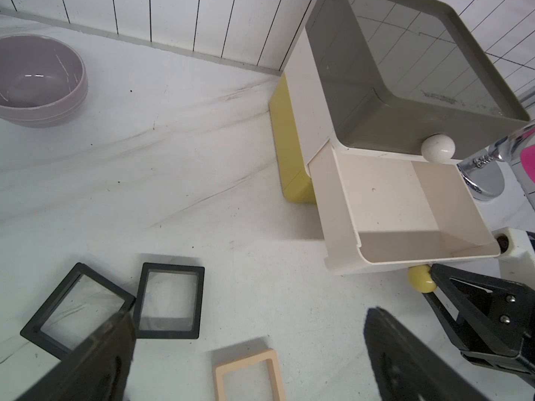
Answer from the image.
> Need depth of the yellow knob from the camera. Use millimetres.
278
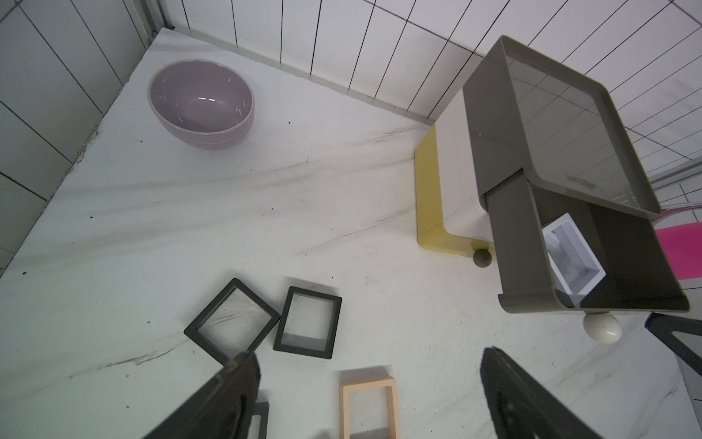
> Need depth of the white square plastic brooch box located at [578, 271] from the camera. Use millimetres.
288
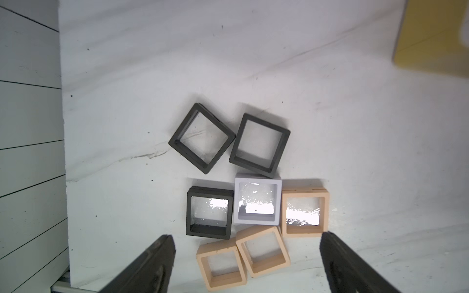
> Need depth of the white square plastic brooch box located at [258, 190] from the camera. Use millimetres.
257
